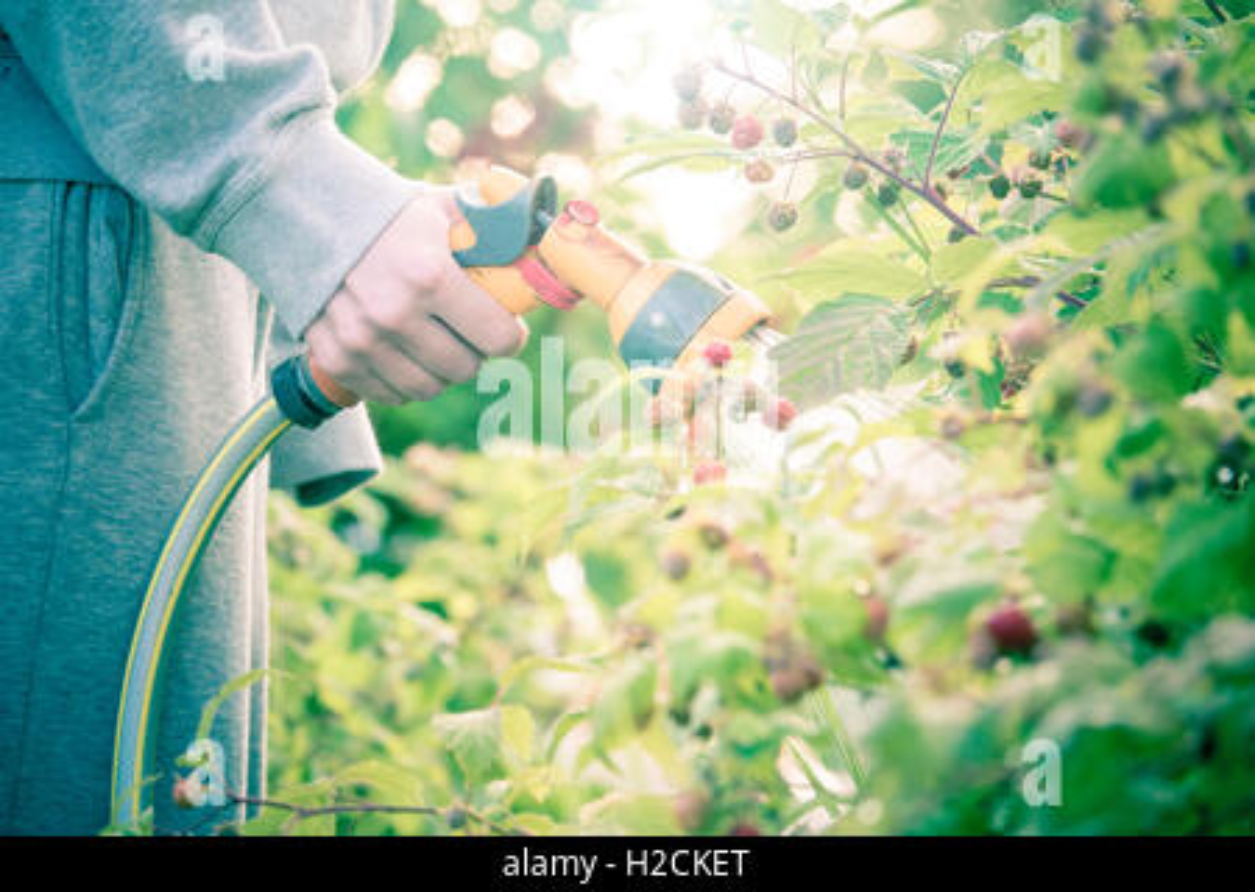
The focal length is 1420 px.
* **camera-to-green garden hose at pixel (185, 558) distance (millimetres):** 624
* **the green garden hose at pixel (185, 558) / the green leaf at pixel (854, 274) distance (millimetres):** 315
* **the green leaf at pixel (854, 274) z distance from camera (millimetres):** 594
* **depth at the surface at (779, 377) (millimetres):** 555
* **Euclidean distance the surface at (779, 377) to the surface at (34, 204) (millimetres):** 331
